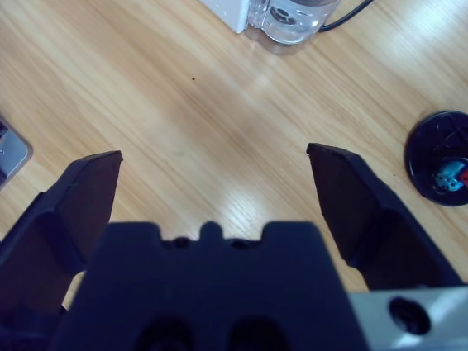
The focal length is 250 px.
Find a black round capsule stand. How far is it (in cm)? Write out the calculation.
Pixel: (437, 139)
Opposite edges: (436, 113), (436, 202)
Apparent size = 202 - 113 = 89 px
Physical size ~ 10.3 cm
Depth = focal length * physical size / apparent size = 250 * 10.3 / 89 = 28.9 cm
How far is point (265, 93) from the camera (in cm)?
29.2
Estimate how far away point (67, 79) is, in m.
0.298
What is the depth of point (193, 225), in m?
0.289
